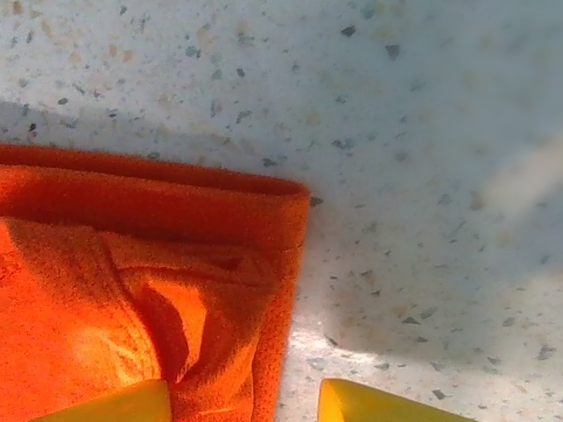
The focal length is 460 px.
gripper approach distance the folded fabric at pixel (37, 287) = 1.9 centimetres
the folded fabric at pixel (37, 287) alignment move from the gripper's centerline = 4.7 centimetres to the left; 1.6 centimetres up
